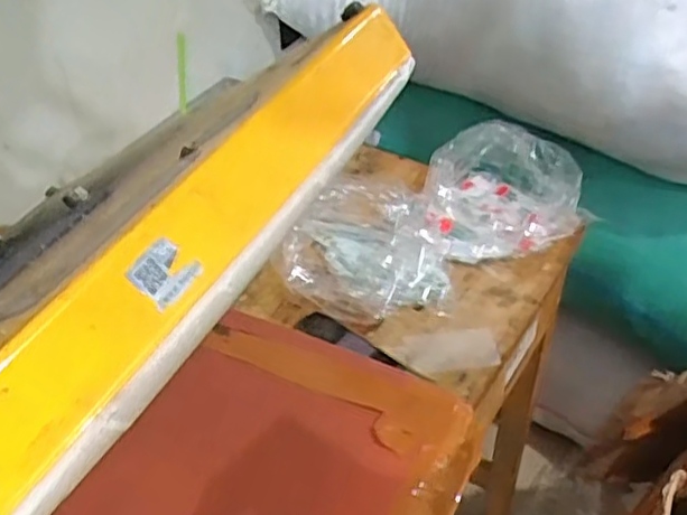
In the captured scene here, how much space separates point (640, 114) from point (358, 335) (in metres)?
0.524

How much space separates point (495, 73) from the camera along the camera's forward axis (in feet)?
3.563

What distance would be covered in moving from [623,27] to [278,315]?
0.592m

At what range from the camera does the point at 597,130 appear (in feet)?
3.405

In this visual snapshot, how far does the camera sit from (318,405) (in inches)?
21.21

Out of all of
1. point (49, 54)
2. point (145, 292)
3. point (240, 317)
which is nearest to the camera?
point (145, 292)

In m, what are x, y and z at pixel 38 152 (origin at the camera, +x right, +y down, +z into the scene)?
(-0.373, -0.128, 0.894)

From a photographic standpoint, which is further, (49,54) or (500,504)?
(500,504)

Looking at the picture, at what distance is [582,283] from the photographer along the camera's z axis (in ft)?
3.872

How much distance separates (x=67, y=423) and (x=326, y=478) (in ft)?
1.028

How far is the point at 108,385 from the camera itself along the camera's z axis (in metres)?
0.230

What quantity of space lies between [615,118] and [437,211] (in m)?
0.345

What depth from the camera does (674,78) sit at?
947 millimetres

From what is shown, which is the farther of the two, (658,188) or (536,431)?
(536,431)

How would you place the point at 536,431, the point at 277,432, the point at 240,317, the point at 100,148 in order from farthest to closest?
the point at 536,431 > the point at 100,148 > the point at 240,317 > the point at 277,432

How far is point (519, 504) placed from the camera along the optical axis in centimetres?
134.7

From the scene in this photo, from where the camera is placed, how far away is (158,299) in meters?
0.250

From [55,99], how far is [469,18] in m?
0.594

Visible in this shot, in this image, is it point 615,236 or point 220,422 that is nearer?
point 220,422

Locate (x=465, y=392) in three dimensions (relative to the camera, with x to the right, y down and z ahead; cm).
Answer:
(11.6, 12.8, 69.4)

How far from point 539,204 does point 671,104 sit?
26.2 cm

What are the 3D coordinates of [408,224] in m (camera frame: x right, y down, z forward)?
(0.074, -0.038, 0.836)

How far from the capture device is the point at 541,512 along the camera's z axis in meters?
1.314
